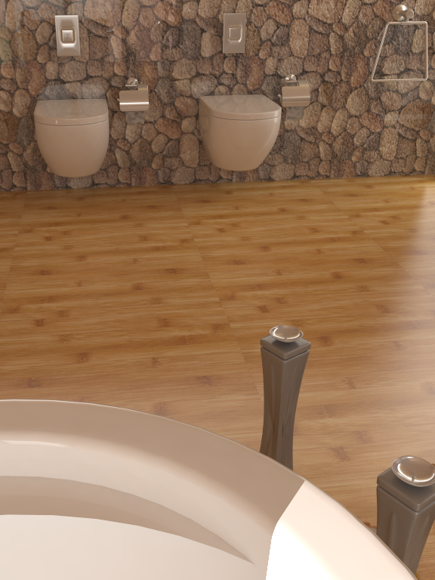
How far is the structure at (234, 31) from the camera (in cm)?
357.6
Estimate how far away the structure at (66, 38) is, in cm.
348.1
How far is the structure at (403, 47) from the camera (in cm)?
364.9
